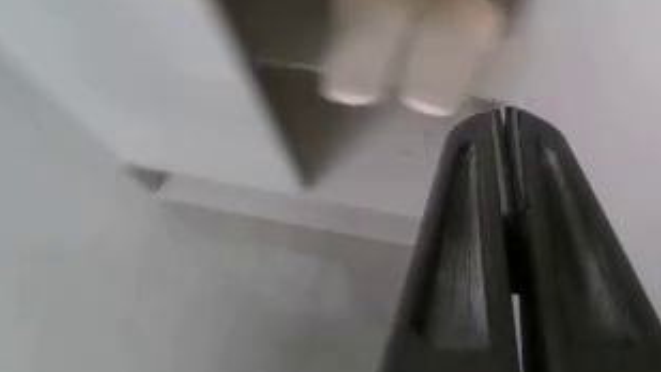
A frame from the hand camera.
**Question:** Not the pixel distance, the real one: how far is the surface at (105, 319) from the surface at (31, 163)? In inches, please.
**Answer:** 12.2 in

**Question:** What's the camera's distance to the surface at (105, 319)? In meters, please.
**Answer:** 1.157 m

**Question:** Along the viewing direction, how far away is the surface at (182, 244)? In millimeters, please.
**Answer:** 1163 mm

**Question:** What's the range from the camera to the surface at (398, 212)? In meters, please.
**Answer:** 0.954 m

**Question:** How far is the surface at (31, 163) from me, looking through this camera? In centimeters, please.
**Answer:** 127.3 cm

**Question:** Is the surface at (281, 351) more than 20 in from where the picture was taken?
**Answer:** yes

